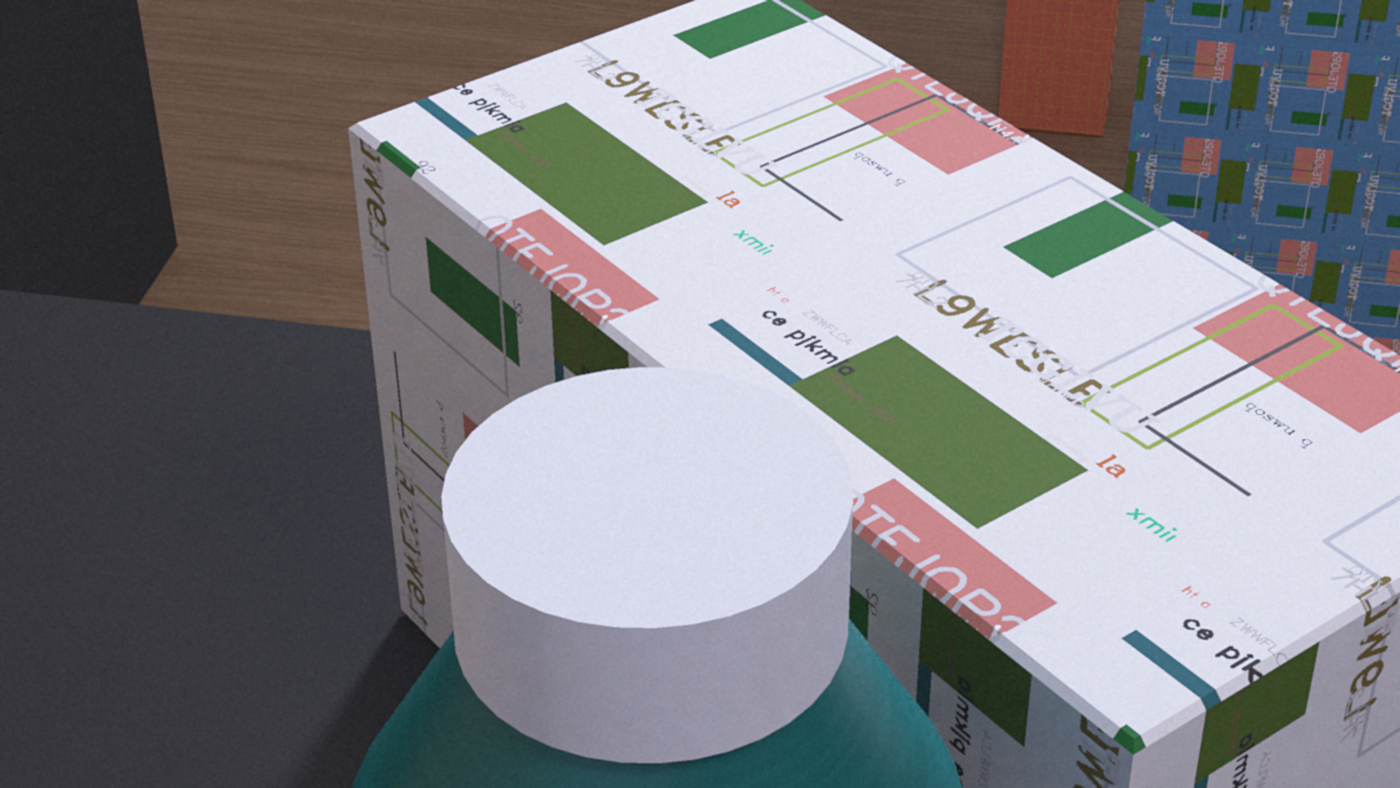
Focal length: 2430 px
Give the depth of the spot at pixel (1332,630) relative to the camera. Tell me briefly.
The depth of the spot at pixel (1332,630) is 8.4 inches.

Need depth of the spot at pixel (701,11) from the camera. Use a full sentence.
The distance between the lens and the spot at pixel (701,11) is 12.0 inches.

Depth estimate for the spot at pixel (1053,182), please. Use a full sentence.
The estimated depth of the spot at pixel (1053,182) from the camera is 10.7 inches.

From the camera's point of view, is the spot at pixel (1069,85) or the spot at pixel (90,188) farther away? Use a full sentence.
Ranking the spot at pixel (90,188) and the spot at pixel (1069,85) by depth, the farther comes out as the spot at pixel (1069,85).

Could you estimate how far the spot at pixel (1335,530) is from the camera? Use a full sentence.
The camera is separated from the spot at pixel (1335,530) by 8.8 inches.

